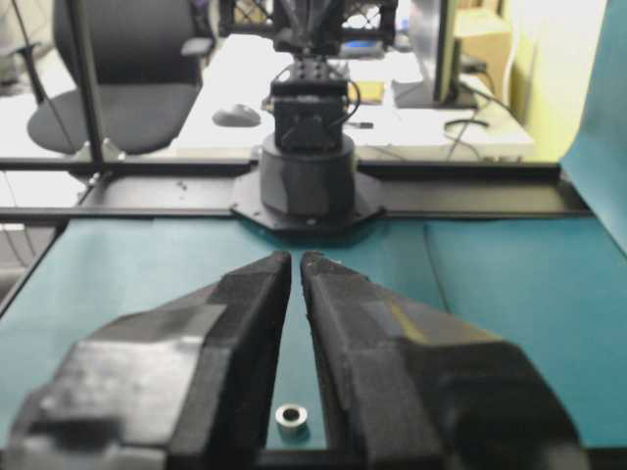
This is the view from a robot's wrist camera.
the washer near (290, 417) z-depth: 46.7 cm
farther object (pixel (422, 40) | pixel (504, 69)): Pixel (504, 69)
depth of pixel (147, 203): 75.9 cm
